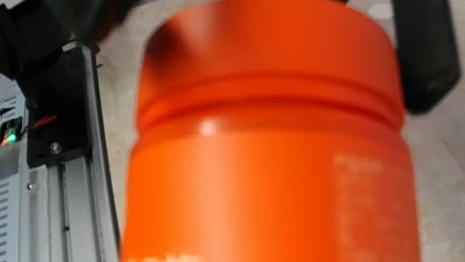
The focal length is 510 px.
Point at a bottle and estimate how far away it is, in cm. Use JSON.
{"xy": [271, 214], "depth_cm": 6.3}
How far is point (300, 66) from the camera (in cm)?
7.1
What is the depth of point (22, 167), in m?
0.50
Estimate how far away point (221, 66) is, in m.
0.07
